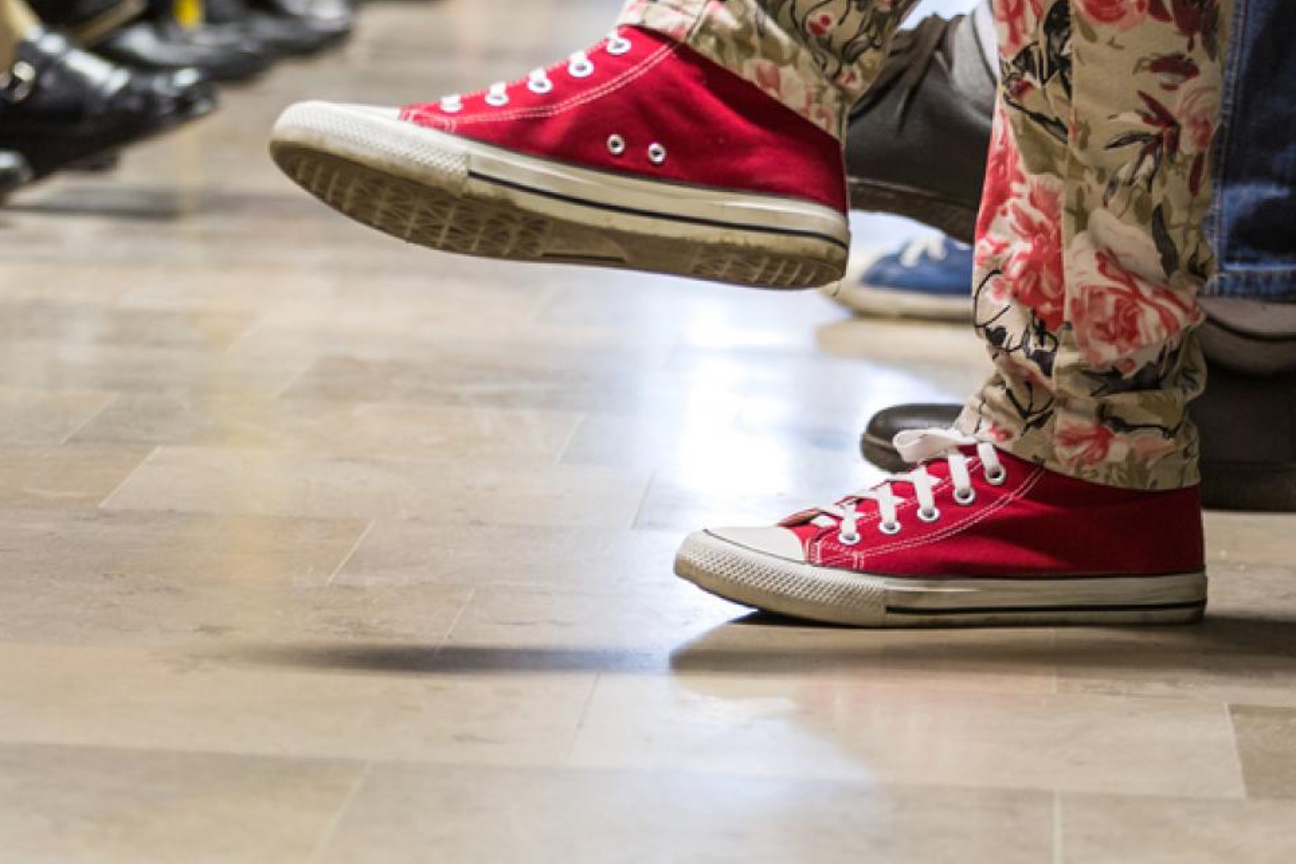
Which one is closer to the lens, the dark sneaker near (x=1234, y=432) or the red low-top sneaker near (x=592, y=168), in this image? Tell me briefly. Going with the red low-top sneaker.
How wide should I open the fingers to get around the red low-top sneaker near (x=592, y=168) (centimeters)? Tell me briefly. 10 centimeters, roughly.
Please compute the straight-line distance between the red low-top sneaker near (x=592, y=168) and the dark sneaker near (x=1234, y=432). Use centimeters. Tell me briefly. About 64 centimeters, straight-line.
